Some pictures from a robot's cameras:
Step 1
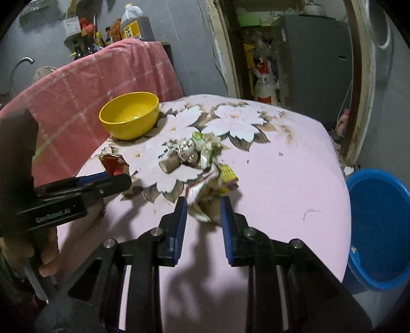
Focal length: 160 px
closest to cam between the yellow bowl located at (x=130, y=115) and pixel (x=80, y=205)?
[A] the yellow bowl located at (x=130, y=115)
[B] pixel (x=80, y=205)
[B]
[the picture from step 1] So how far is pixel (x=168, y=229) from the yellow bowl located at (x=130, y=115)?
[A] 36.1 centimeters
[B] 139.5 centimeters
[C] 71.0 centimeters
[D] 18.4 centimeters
[A]
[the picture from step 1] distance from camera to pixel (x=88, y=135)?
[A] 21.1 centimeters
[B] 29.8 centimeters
[B]
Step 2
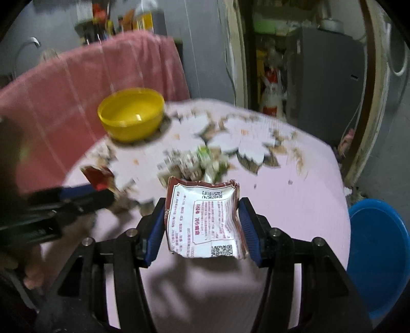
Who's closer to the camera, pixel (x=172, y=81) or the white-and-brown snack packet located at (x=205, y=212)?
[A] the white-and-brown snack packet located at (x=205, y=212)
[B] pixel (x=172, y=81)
[A]
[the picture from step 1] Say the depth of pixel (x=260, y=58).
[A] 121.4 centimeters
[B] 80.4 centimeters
[A]
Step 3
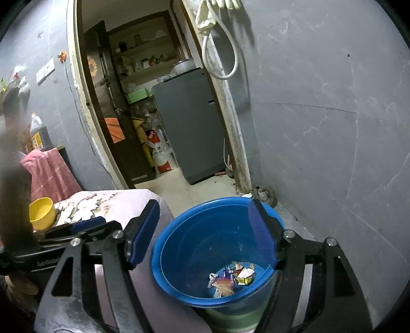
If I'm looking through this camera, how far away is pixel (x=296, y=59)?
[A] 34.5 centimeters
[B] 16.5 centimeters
[A]
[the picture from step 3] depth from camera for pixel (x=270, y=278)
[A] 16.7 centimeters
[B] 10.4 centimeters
[A]
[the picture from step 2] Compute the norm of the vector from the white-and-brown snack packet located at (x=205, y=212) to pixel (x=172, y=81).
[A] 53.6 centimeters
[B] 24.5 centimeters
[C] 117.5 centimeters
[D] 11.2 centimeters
[A]
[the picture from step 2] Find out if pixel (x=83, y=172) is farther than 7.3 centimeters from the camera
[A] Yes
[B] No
[A]
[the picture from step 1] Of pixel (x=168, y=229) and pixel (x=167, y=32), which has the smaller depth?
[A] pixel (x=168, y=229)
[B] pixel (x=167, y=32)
[A]
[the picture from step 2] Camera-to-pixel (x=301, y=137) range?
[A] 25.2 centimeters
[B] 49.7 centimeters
[A]
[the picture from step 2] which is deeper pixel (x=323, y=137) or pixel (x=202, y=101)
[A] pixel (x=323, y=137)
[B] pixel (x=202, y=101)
[A]
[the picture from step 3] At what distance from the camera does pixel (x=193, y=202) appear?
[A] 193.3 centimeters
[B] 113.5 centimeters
[B]
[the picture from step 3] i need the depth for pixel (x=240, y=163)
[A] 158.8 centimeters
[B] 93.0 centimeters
[B]
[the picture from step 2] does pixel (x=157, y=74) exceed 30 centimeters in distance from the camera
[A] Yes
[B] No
[A]
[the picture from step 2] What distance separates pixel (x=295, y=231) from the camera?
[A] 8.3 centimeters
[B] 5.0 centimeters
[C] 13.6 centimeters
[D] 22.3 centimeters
[C]
